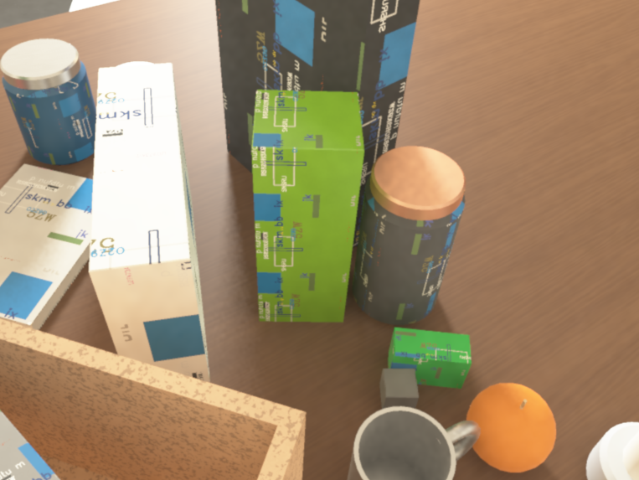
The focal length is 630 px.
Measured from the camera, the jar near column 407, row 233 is 473 millimetres away.
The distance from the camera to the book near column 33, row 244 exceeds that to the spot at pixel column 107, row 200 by 163 millimetres.
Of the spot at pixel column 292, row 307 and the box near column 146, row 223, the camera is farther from the spot at pixel column 292, row 307.
